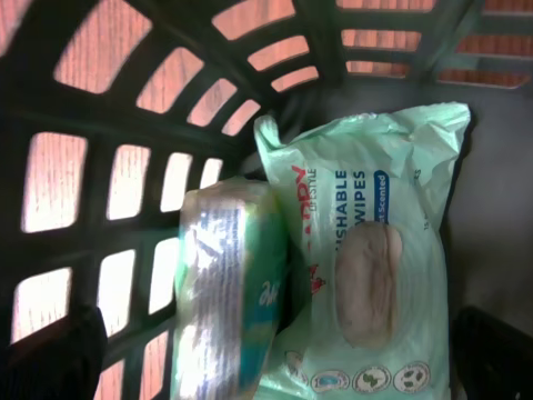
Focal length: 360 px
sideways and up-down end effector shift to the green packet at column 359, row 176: 2.9 centimeters right / 2.6 centimeters up
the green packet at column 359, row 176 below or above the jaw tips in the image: above
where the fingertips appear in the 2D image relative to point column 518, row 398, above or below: above
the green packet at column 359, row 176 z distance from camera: 12.1 centimeters
